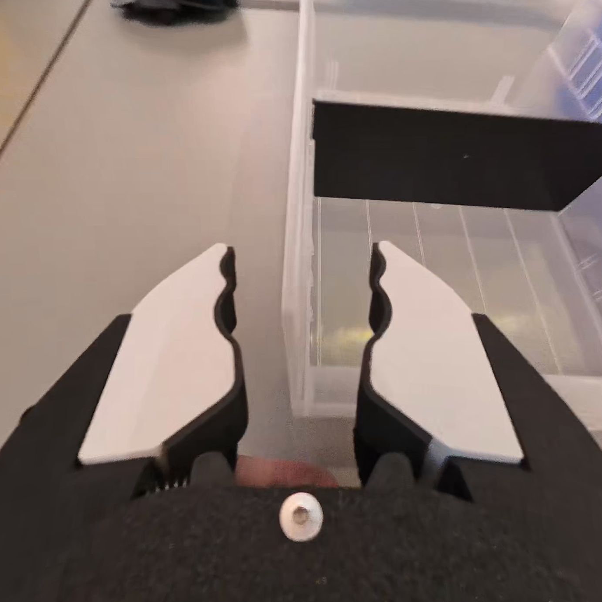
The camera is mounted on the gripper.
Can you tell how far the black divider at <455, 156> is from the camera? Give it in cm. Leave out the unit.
20.9
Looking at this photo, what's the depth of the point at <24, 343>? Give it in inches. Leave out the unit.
7.7
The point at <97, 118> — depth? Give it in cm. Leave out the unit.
27.6
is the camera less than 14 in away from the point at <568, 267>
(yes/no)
Yes
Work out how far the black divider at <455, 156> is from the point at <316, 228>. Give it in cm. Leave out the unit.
9.8
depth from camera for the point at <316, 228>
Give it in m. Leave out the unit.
0.239
